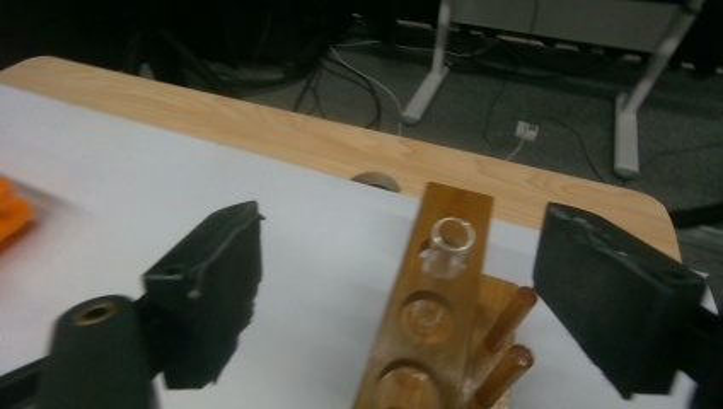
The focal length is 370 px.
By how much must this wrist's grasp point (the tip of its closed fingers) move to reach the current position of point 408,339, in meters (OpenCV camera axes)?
(0.009, 0.045, 0.027)

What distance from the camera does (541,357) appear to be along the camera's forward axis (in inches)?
8.61

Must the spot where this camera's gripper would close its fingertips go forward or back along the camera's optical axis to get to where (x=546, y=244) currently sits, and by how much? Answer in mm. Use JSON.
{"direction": "back", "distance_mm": 23}

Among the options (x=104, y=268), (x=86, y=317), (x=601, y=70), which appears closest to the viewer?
(x=86, y=317)

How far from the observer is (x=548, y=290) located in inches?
3.51

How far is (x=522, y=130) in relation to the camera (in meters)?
1.379

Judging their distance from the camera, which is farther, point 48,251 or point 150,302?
point 48,251

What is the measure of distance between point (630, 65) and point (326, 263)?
6.552 ft

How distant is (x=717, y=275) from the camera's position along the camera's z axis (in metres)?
1.008

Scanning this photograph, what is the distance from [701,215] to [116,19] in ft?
6.371

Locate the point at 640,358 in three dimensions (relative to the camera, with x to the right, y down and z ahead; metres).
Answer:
(0.049, 0.027, 0.064)

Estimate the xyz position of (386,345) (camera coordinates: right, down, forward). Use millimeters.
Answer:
(9, 53, 138)

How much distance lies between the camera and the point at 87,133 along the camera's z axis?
36.9 cm

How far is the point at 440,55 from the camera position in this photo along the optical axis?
1.533m

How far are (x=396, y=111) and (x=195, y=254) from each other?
147.8cm

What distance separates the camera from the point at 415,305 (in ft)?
0.495

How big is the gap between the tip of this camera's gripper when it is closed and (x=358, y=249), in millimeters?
161

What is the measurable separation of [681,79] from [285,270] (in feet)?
6.812

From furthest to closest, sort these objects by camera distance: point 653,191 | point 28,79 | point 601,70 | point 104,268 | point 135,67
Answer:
point 601,70, point 135,67, point 653,191, point 28,79, point 104,268

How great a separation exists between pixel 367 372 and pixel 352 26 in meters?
2.117

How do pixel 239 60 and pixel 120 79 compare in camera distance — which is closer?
pixel 120 79

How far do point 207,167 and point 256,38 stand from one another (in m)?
1.264

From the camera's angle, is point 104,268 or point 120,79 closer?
point 104,268

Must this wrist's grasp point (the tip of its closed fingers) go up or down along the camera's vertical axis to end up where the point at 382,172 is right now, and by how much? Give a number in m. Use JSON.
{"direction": "up", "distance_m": 0.036}

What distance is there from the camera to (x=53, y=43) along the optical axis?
1138 millimetres

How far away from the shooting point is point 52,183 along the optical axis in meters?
0.323

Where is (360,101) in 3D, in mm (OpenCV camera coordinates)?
(-1, -426, 1540)
